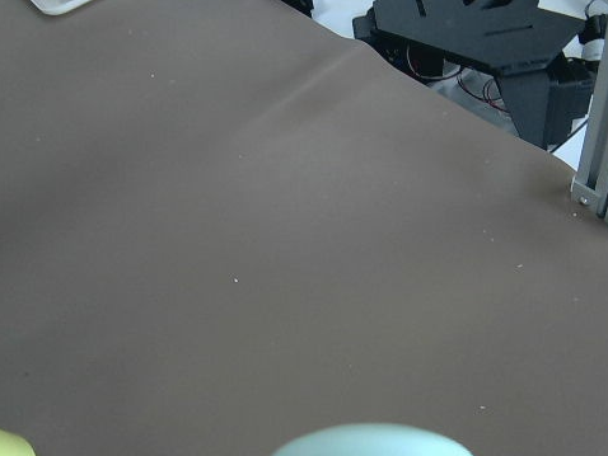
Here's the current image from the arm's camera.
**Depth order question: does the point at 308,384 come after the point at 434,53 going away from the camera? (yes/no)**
no

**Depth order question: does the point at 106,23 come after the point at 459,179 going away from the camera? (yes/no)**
yes

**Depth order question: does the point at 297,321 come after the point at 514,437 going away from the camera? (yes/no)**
yes

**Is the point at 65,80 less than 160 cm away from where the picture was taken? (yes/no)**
yes

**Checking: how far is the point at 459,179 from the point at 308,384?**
23.8 cm

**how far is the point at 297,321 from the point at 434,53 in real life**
36.3 cm

